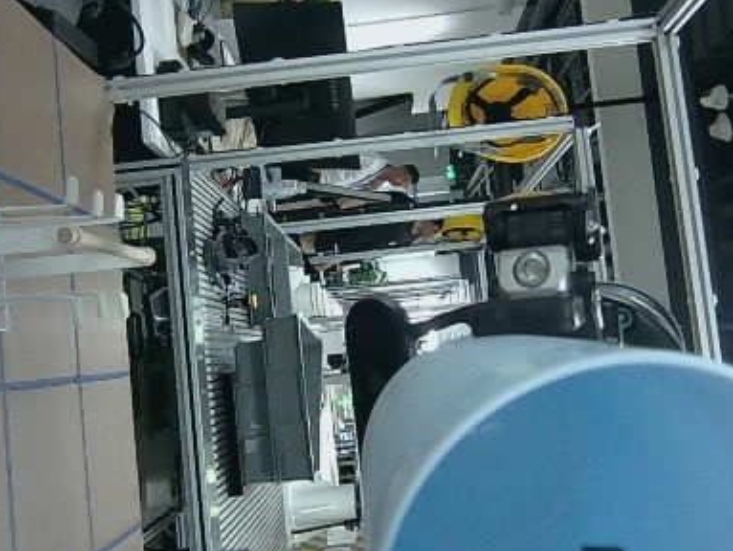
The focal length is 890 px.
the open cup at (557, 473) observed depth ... 0.23 meters.
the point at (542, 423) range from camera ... 0.22 meters.
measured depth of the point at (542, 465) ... 0.23 meters.
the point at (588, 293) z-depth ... 0.23 meters.
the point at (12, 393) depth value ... 0.98 meters.
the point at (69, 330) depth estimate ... 1.17 meters.
